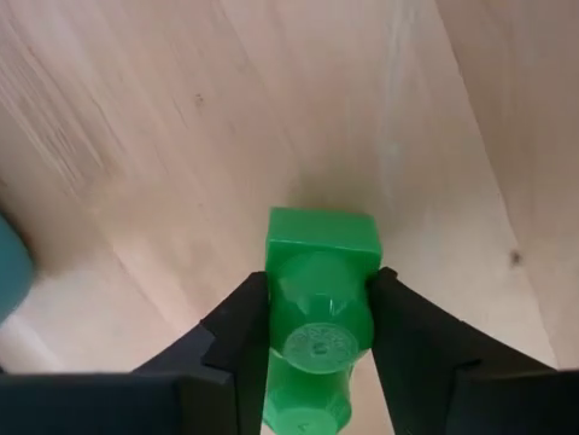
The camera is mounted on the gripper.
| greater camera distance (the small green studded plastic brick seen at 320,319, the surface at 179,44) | The surface at 179,44. |
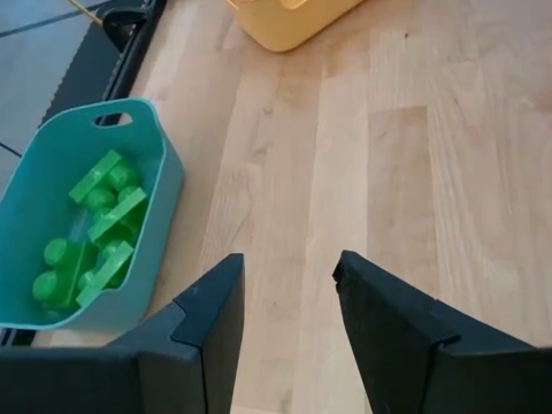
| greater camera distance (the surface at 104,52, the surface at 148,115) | The surface at 104,52. |
